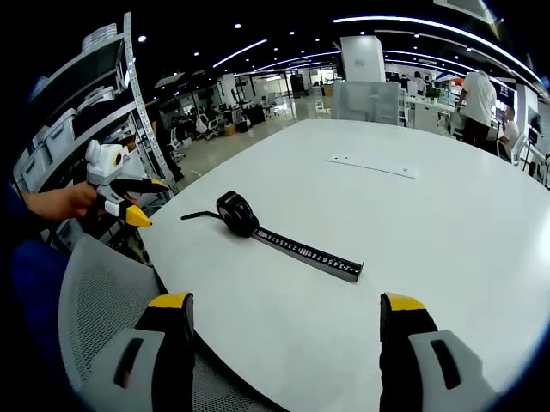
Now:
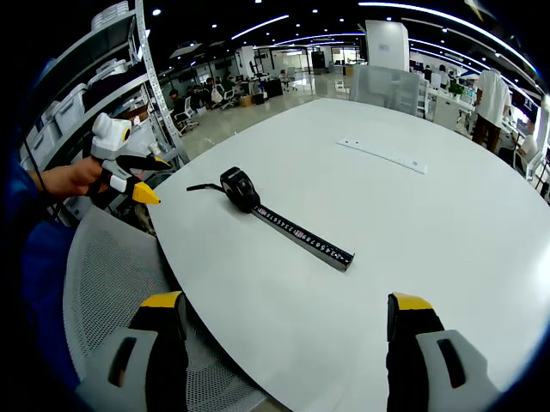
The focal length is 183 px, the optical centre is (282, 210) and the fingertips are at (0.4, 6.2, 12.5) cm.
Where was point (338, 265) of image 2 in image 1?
[348, 276]
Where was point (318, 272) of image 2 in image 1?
[325, 285]
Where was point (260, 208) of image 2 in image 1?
[260, 230]
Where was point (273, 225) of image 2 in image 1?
[275, 246]
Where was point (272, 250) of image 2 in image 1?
[277, 270]
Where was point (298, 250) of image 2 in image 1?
[304, 266]
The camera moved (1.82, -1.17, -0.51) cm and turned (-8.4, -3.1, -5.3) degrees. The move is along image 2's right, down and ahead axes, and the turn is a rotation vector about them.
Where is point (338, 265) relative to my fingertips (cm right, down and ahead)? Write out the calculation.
Same point in image 1: (348, 276)
Lens distortion: too large to triangulate
Depth by eye ≈ 26.2 cm
Right of the camera ≈ 8.5 cm
Down from the camera ≈ 8.3 cm
Offset = (right, down, depth) - fingertips = (8.5, 8.3, 26.2) - (0.4, 6.2, 12.5) = (8.1, 2.1, 13.7) cm
If I closed now, would that point be between the fingertips? no
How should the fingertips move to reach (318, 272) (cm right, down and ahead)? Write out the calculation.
Same point in image 1: (325, 285)
Lens distortion: too large to triangulate
Depth by eye ≈ 27.1 cm
Right of the camera ≈ 5.6 cm
Down from the camera ≈ 9.7 cm
Offset = (right, down, depth) - fingertips = (5.6, 9.7, 27.1) - (0.4, 6.2, 12.5) = (5.2, 3.5, 14.6) cm
If I closed now, would that point be between the fingertips? no
